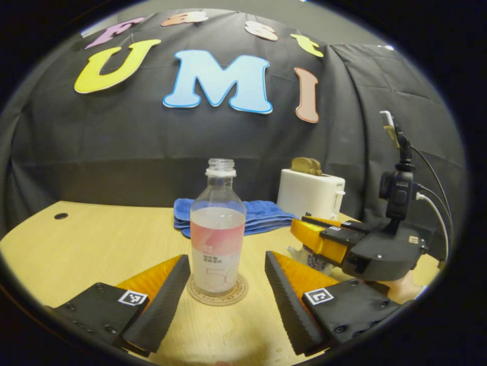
Width of the bottle greater than 20 mm? True or false? true
Ranking the bottle and the blue towel by distance from the camera, which comes out farther? blue towel
Say the depth of the round coaster. Report lengths in mm. 179
